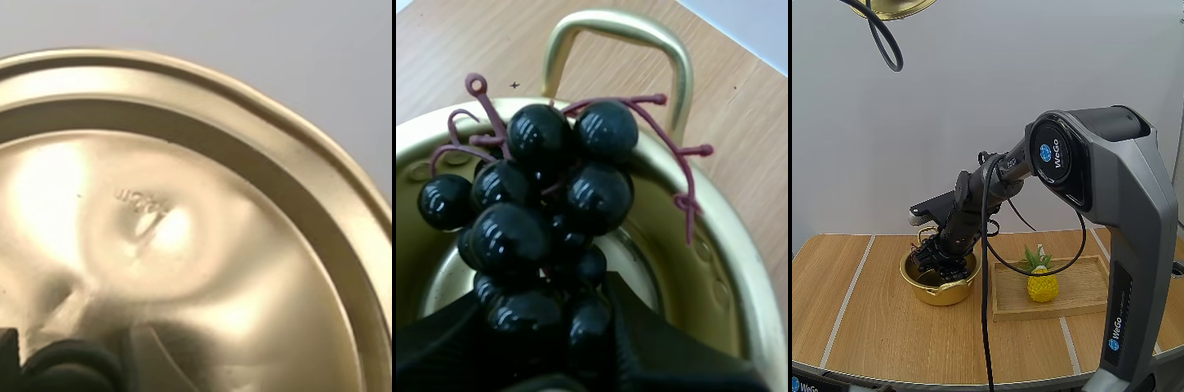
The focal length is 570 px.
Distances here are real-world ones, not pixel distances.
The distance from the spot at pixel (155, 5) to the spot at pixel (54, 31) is 67 mm.
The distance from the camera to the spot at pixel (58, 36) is 351 mm.
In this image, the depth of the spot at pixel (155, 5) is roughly 362 mm.
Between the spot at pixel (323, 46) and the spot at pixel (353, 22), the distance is 25 mm.
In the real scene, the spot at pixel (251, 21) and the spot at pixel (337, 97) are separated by 72 mm, point to point.
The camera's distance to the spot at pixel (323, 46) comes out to 364 mm.
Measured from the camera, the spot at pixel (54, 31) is 352 mm away.
